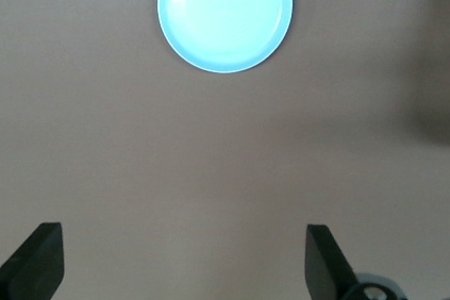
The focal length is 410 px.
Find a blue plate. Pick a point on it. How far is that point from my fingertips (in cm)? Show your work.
Where the fingertips would meet: at (183, 247), depth ≈ 16.4 cm
Blue plate: at (223, 4), depth ≈ 57.7 cm
Forward = object depth - fingertip depth = 57.7 - 16.4 = 41.3 cm
Right of the fingertips ≈ 3.0 cm
Down from the fingertips ≈ -18.4 cm
Total distance = √(forward² + right² + down²) = √(41.3² + 3.0² + (-18.4)²) = 45.3 cm
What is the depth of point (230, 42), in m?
0.588
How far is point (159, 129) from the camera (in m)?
0.628
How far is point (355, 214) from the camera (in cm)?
62.8
